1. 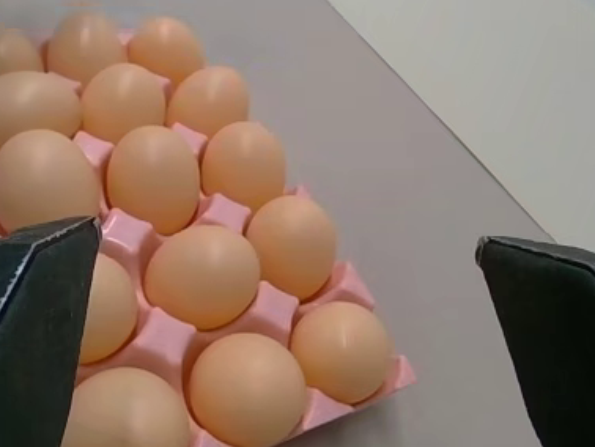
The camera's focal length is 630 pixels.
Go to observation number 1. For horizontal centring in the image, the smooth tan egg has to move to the right.
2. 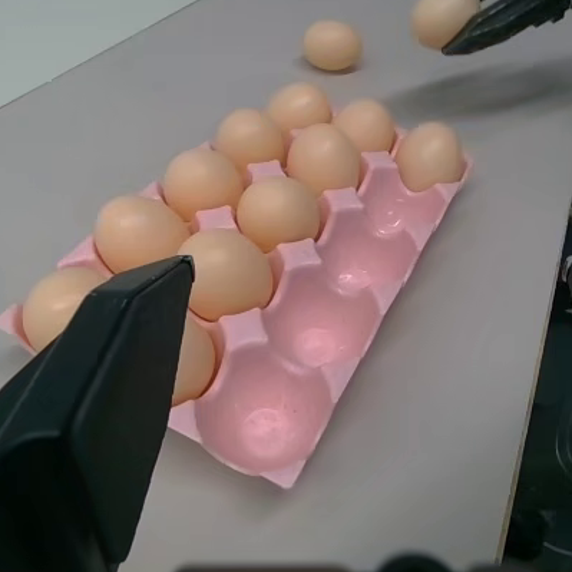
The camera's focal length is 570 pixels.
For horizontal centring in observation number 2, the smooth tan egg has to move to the left.
